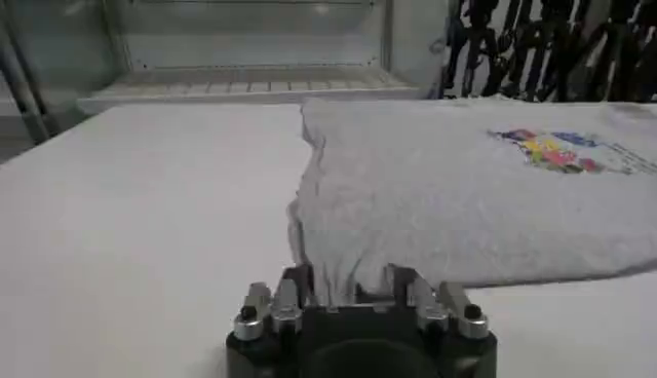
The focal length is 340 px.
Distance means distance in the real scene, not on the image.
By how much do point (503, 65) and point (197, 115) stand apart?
0.885 m

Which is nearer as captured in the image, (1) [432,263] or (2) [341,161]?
(1) [432,263]

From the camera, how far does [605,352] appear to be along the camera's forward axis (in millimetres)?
185

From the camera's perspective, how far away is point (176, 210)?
0.305 m

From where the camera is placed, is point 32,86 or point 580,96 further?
point 580,96

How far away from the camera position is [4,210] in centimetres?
29.8

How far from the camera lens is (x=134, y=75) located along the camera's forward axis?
43.28 inches

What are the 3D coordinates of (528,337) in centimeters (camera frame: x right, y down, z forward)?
(11.4, 8.3, 19.3)

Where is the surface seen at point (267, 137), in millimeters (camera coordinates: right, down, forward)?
(-85, -77, 467)

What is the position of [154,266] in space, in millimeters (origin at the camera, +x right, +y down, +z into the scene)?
(-125, 52, 241)

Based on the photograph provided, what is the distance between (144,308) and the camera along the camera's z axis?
20.8cm

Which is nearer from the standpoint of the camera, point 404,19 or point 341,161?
point 341,161

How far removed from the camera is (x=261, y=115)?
547 millimetres

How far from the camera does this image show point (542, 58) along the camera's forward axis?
114.9 cm

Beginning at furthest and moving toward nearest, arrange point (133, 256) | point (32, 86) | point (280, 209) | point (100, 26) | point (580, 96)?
1. point (580, 96)
2. point (100, 26)
3. point (32, 86)
4. point (280, 209)
5. point (133, 256)

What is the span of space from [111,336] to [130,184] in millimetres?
195

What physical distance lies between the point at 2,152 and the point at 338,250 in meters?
1.035

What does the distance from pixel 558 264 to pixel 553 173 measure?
186mm

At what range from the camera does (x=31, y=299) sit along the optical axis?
21.3 centimetres

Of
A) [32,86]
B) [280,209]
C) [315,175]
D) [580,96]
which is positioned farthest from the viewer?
[580,96]

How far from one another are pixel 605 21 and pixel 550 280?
143.4 centimetres

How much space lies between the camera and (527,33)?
3.481 ft

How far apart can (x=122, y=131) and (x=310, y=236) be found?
0.371 meters
